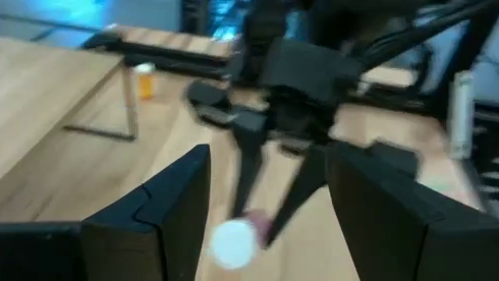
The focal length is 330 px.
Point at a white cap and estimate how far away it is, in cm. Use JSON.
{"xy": [232, 243], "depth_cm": 18.7}
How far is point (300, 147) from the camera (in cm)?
25.6
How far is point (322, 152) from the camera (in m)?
0.229
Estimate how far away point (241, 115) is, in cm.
25.3
